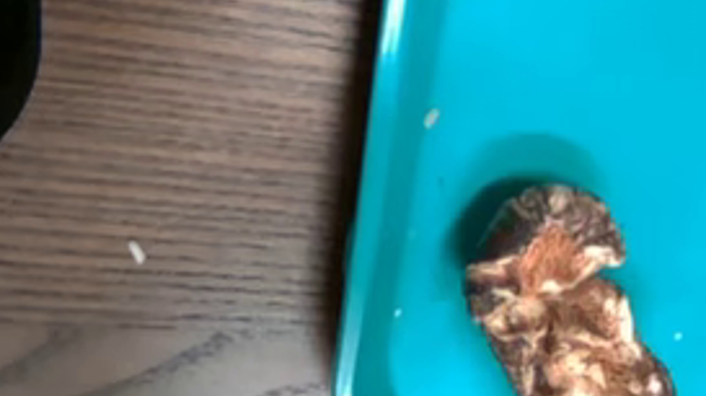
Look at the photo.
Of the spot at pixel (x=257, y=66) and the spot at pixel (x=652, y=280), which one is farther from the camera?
The spot at pixel (x=652, y=280), by depth.

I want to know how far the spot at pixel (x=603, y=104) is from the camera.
It's about 18.5 cm away.

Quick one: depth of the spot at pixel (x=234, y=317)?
About 18.6 cm.

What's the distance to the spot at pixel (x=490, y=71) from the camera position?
The depth is 17.7 cm.

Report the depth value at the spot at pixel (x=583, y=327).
Its depth is about 18.4 cm.

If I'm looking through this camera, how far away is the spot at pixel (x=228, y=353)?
The spot at pixel (x=228, y=353) sits about 18.8 cm away.

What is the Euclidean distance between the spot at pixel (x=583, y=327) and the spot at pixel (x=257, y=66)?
About 9.0 cm.

